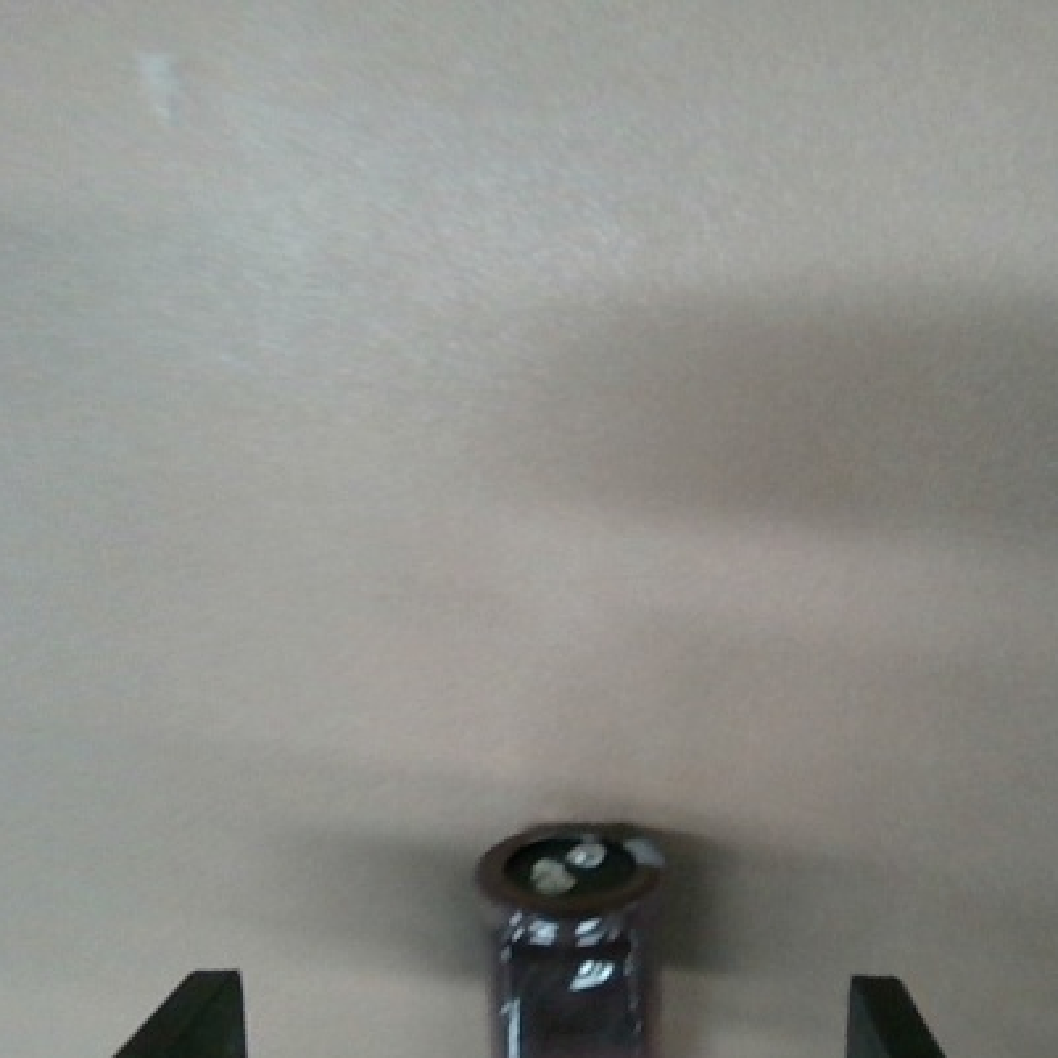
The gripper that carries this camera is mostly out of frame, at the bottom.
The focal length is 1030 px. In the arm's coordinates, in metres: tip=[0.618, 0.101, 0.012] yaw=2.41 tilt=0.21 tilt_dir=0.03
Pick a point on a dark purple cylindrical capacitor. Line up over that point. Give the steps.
Dark purple cylindrical capacitor: at (576, 1056)
Going straight down, the gripper lands at: (545, 1030)
Gap right in the image ≈ 0.006 m
Gap up in the image ≈ 0.000 m
Image right, in the arm's axes = (cos(yaw), sin(yaw)) = (cos(2.41), sin(2.41)) = (-0.744, 0.668)
Image up, in the arm's axes = (-sin(yaw), cos(yaw)) = (-0.668, -0.744)
Move = gap right × image right + gap up × image up = 0.006 × (-0.744, 0.668) + 0.000 × (-0.668, -0.744) = (-0.004, 0.004) m
Target = tip + move = (0.618, 0.101) + (-0.004, 0.004) = (0.614, 0.105) m
Distance to move = √((-0.004)² + 0.004²) = 0.006 m
Lined up to begin with (within 0.02 m)? 0.006 < 0.02, so yes
